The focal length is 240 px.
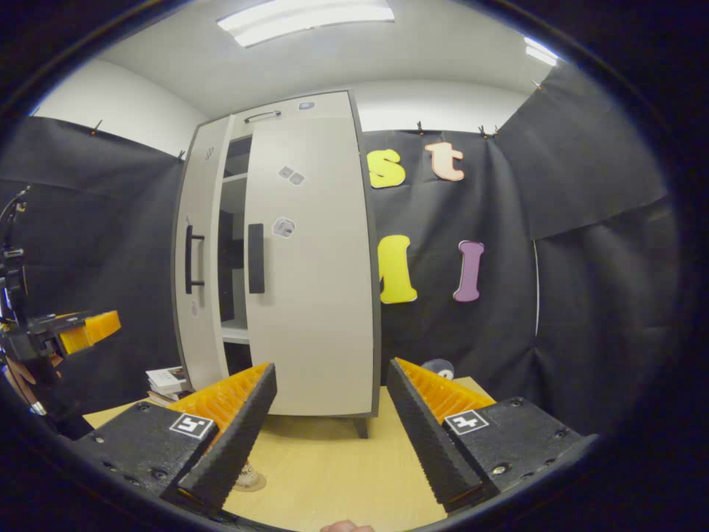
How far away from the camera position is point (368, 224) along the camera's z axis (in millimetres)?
476

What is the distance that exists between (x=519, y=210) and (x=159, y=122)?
7.918 ft

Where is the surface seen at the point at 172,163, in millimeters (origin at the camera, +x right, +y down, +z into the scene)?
(-947, -644, 876)

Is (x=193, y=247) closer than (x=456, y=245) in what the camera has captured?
Yes

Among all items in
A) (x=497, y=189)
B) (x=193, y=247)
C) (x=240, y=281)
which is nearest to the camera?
(x=193, y=247)

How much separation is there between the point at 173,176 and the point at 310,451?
144.1 centimetres

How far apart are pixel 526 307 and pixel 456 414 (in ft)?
3.836

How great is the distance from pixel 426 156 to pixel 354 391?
118.3 cm

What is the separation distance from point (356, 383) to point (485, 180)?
3.777 feet

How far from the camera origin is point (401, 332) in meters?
0.998

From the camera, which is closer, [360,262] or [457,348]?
[360,262]

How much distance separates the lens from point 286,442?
0.432 meters

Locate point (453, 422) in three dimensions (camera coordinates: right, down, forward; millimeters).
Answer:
(42, 69, 69)

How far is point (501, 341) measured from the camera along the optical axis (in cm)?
94.9

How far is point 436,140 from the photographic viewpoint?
1.075 meters

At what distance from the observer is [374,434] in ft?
1.581

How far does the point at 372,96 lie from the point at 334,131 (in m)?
1.268

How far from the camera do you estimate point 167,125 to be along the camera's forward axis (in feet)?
3.486

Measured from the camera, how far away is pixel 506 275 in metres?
0.953

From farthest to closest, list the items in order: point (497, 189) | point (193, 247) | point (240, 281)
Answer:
1. point (497, 189)
2. point (240, 281)
3. point (193, 247)

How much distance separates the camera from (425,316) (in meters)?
0.994

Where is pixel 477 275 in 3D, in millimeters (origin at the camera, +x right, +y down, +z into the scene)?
(563, 43, 978)

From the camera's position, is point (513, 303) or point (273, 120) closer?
point (273, 120)
